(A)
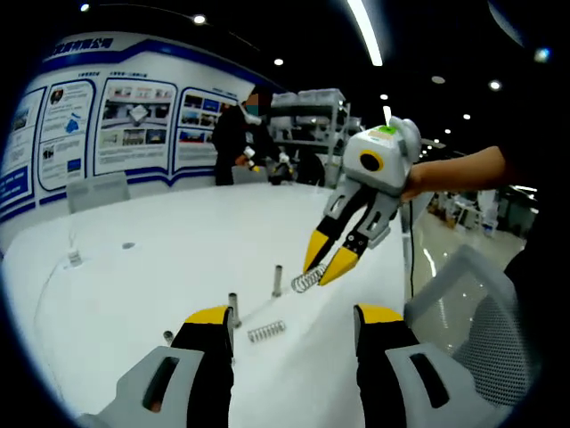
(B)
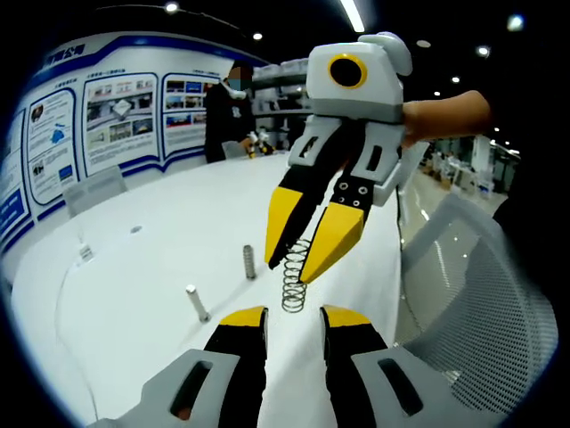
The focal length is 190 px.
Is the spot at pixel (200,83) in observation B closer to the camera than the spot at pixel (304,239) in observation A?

no

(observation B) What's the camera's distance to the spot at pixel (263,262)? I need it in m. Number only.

0.31

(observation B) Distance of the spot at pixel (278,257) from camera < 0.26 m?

yes

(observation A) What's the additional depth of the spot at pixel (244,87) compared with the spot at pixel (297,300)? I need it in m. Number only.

2.06

